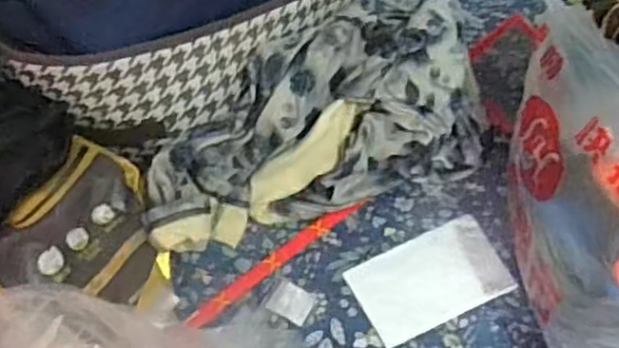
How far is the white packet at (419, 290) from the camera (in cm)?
65.0
